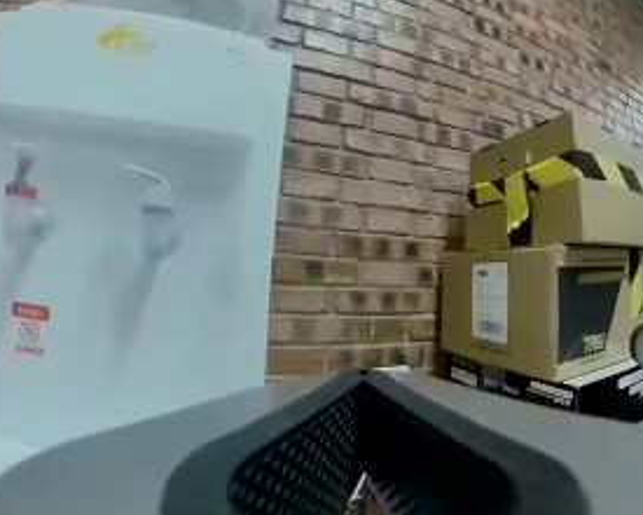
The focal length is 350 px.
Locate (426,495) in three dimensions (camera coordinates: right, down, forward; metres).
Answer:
(0.025, 0.061, 0.081)

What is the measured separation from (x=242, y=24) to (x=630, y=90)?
1806mm

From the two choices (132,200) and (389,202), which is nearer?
(132,200)

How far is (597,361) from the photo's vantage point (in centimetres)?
52.4

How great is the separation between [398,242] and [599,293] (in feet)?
1.416

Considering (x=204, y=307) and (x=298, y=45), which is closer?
(x=204, y=307)

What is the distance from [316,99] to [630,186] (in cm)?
69.2

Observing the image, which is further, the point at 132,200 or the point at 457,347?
the point at 457,347

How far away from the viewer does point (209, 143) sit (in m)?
0.281

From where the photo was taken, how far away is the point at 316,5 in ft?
2.428

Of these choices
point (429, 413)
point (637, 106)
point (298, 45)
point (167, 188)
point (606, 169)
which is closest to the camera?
point (429, 413)

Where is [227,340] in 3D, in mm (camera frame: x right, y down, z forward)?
(-78, 70, 296)

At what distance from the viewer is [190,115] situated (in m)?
0.270

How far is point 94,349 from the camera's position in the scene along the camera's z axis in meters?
0.278

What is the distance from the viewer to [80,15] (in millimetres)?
238

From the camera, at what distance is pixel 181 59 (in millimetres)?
266

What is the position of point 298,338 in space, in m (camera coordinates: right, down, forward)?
(-0.049, 0.167, 0.731)

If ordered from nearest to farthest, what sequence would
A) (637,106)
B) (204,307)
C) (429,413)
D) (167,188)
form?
1. (429,413)
2. (167,188)
3. (204,307)
4. (637,106)

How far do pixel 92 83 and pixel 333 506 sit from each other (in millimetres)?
324

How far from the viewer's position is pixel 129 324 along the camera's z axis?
287mm

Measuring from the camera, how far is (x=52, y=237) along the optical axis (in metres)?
0.268

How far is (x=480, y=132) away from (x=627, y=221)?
0.475 m

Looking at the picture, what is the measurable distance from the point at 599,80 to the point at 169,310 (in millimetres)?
1690
